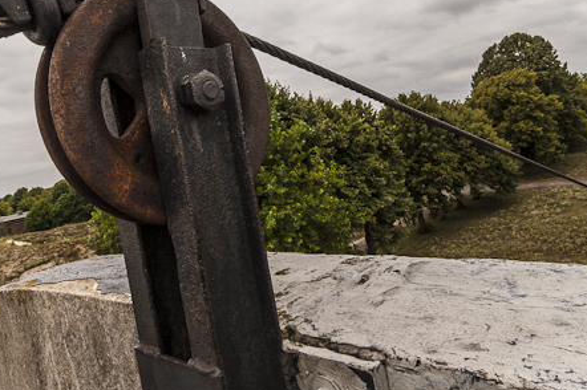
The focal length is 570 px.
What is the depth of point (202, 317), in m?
0.42
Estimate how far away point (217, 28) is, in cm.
45.2
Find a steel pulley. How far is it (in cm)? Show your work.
Pixel: (117, 102)
Opposite edges: (53, 161), (229, 20)
Span in pixels = √((229 - 53)² + (161 - 20)²) = 226 px
Actual span ≈ 16.8 cm
Depth = focal length · actual span / span in pixels = 570 · 16.8 / 226 = 42.4 cm
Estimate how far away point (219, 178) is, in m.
0.43
